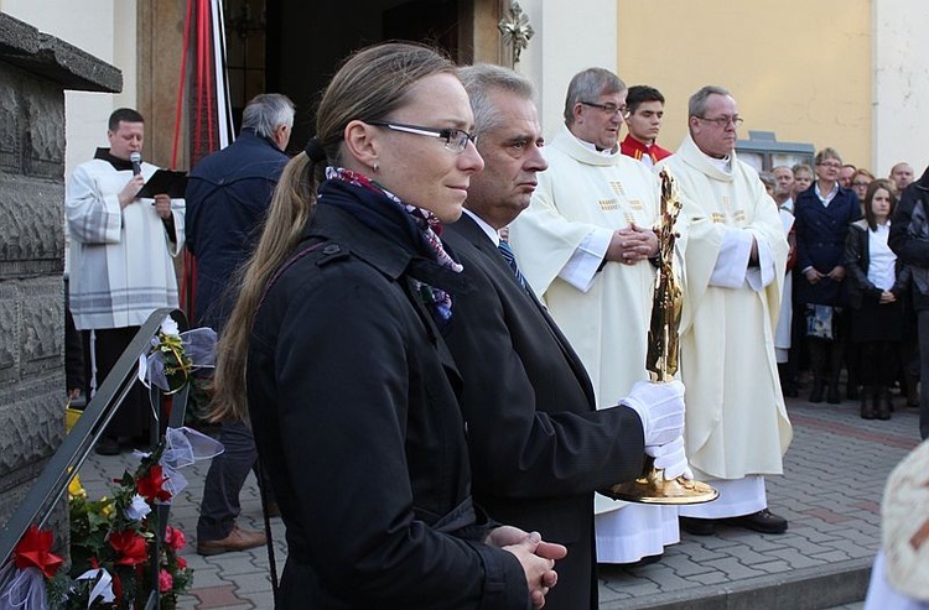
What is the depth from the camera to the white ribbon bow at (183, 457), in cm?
325.4
